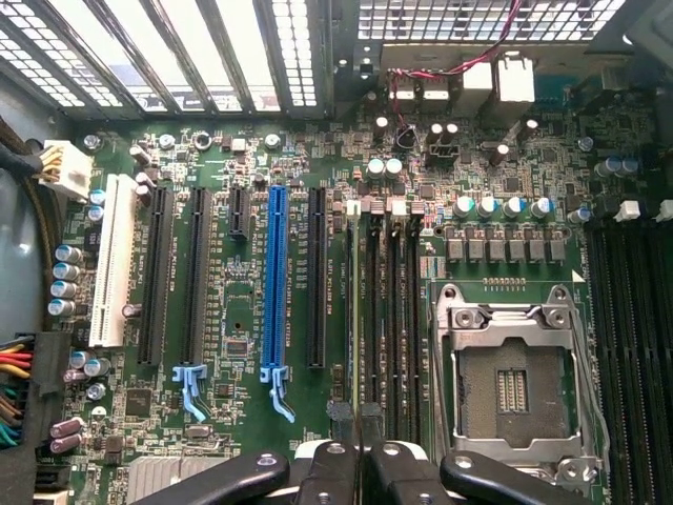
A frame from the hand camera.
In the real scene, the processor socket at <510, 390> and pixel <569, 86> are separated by 16.6 cm, point to point.
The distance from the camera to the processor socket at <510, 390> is 20.0 cm.
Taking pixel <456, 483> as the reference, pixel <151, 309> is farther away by 11.5 cm.
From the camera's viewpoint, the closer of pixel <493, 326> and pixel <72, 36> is pixel <72, 36>.
